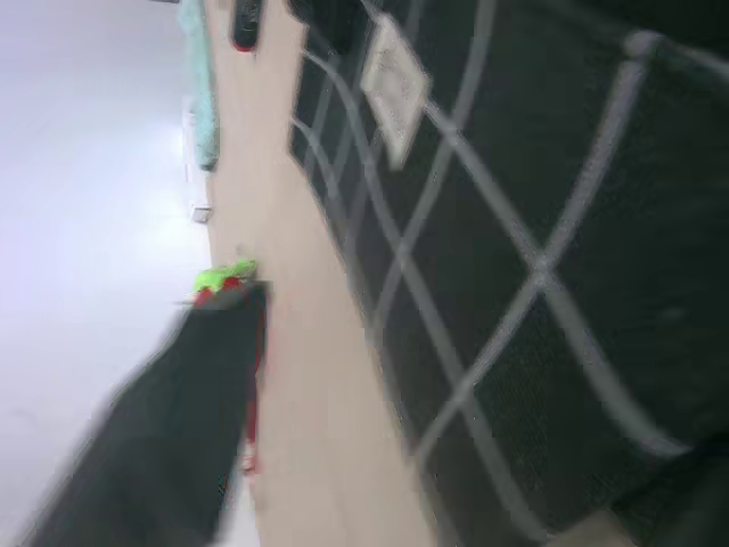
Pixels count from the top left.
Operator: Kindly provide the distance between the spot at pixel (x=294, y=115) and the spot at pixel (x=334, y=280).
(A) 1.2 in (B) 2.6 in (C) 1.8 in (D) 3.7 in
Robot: (D)
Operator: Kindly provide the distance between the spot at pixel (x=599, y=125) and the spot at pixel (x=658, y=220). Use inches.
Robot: 0.6 in.
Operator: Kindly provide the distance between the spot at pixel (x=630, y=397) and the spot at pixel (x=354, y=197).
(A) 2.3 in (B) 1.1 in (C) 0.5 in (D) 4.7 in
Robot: (D)
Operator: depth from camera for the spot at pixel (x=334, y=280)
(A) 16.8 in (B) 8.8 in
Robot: (B)
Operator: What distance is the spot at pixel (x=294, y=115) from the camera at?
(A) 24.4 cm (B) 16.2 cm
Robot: (A)
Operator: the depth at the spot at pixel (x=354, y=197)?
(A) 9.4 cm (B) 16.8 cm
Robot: (B)
